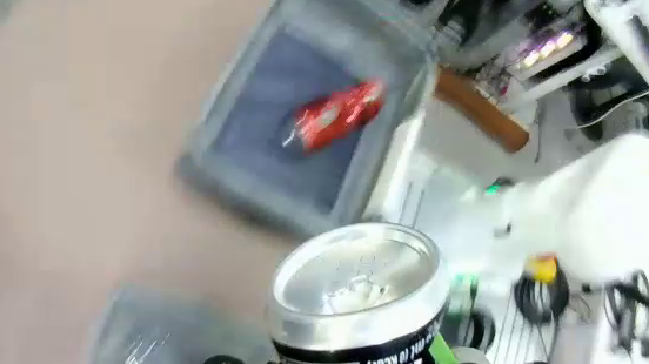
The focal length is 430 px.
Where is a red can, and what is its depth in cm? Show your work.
Pixel: (333, 114)
Edge pixels: (324, 98), (344, 137)
Span in pixels = √((344 - 324)² + (137 - 98)²) = 44 px
True span ≈ 5.8 cm
Depth = focal length · true span / span in pixels = 430 · 5.8 / 44 = 56.7 cm
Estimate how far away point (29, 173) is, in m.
0.384
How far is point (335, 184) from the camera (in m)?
0.562
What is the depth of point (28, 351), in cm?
34.2
